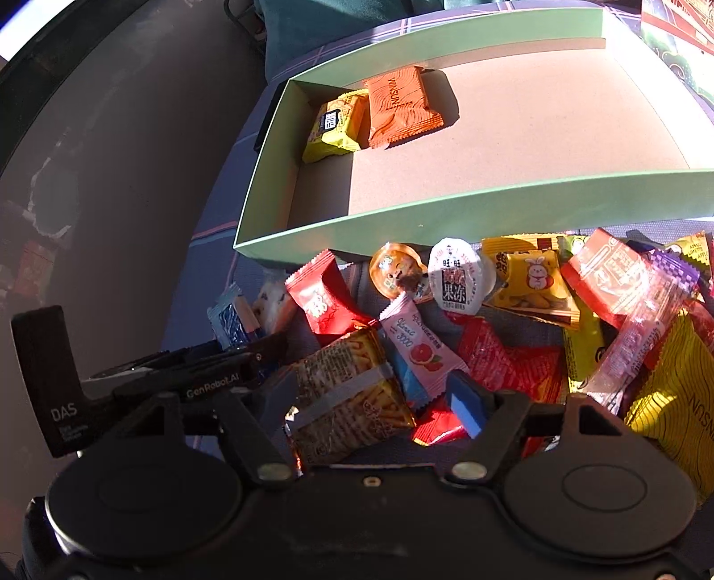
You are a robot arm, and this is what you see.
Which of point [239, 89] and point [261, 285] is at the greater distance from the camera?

Point [239, 89].

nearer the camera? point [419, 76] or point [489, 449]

Point [489, 449].

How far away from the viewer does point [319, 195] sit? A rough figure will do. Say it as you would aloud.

Three hundred six millimetres.

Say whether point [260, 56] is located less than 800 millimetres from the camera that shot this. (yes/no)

No.

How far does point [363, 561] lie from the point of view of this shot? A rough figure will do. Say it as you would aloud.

Thirty-six millimetres.

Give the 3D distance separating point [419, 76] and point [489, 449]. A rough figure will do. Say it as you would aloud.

Three hundred thirty-nine millimetres.

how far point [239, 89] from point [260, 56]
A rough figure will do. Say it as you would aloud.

Two hundred forty-five millimetres.

